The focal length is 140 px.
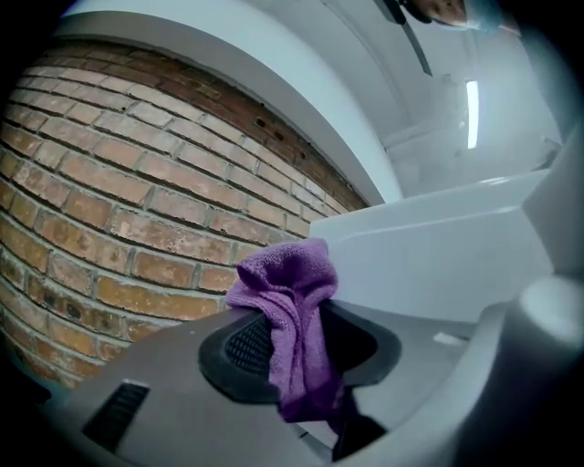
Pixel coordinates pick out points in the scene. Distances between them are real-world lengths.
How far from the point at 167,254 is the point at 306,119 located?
1.786 ft

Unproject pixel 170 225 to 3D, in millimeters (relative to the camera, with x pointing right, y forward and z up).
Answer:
(-225, 201, 11)

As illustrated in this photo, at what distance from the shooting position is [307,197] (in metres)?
0.472

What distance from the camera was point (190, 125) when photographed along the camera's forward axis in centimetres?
23.1

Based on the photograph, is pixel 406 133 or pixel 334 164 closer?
pixel 334 164

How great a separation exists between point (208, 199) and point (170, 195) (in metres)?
0.076

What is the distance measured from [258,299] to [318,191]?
50.9 cm

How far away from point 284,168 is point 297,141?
175 millimetres

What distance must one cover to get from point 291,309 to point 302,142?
23.48 inches

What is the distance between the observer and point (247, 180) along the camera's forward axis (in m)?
0.325

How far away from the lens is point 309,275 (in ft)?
0.284

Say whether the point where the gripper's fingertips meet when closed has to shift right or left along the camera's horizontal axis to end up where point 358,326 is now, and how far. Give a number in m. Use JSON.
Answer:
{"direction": "right", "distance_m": 0.022}

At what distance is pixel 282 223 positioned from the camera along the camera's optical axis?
380 millimetres

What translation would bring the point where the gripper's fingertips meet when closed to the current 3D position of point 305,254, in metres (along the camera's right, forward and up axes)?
(-0.001, -0.023, 0.039)

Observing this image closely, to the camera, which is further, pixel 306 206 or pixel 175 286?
pixel 306 206

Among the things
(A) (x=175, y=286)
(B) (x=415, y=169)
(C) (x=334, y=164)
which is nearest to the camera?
(A) (x=175, y=286)

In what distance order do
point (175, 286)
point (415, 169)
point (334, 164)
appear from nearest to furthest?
point (175, 286)
point (334, 164)
point (415, 169)

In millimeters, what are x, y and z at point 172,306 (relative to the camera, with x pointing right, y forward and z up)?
(-215, 180, -132)

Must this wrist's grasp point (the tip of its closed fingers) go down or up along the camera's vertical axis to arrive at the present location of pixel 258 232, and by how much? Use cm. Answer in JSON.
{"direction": "up", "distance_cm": 5.3}

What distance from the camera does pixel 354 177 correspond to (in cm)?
63.6

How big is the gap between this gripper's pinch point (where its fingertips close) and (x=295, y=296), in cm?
2.8

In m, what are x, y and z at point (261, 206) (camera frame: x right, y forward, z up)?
(-0.083, 0.343, 0.065)

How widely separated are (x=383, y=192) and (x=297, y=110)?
0.746 metres

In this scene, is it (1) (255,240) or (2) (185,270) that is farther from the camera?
(1) (255,240)

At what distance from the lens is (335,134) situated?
0.437 m

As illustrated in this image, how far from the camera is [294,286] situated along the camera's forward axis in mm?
87

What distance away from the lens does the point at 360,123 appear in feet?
2.773
